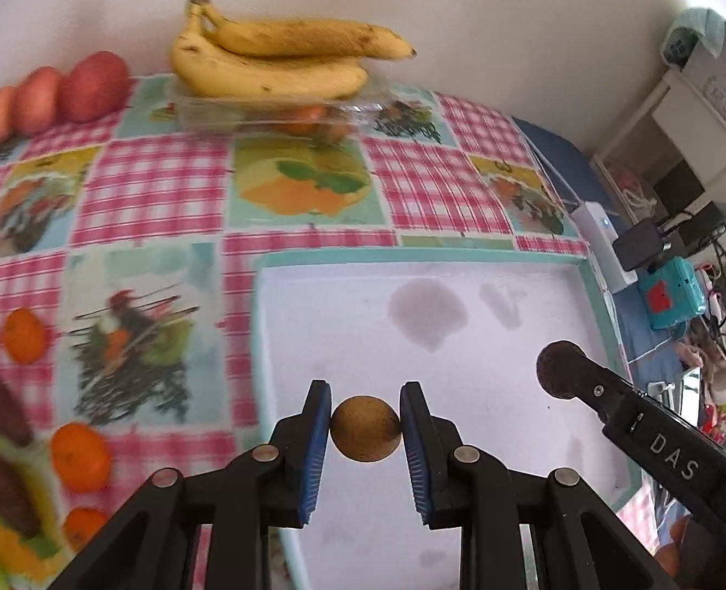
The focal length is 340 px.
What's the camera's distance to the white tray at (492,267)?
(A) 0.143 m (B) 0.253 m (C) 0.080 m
(B)
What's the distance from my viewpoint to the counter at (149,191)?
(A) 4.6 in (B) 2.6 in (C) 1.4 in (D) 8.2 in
(D)
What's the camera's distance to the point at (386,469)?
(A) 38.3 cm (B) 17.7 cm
(B)
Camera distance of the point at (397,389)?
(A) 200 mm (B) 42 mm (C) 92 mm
(A)
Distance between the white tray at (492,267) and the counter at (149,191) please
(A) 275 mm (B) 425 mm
(A)
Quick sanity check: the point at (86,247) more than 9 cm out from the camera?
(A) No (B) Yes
(B)
